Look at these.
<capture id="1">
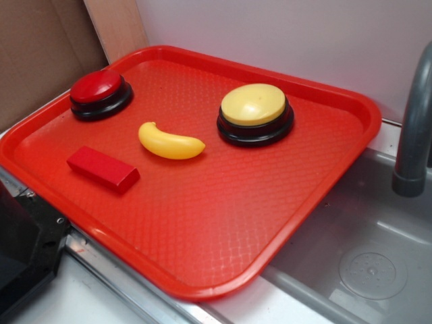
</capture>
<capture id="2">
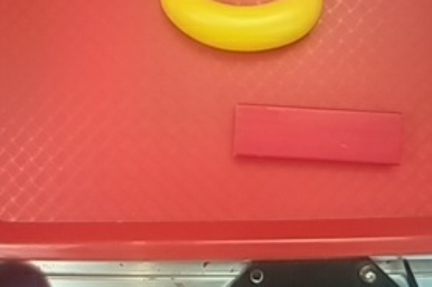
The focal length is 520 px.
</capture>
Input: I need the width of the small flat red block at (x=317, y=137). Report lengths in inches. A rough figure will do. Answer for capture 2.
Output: 1 inch
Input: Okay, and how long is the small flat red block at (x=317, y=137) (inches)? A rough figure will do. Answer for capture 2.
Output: 4 inches
